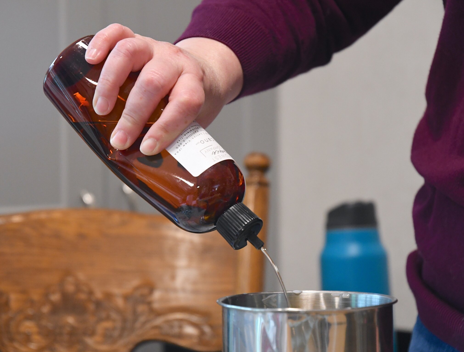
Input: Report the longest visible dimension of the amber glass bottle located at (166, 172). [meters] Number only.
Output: 0.187
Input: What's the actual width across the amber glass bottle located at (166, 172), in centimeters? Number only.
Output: 6.2
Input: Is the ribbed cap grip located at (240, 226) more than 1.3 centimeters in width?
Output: yes
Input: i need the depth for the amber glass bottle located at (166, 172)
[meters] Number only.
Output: 0.492
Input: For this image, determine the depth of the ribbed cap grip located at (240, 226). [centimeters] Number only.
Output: 46.0
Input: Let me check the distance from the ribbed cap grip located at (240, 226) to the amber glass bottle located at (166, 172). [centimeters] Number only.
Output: 6.8
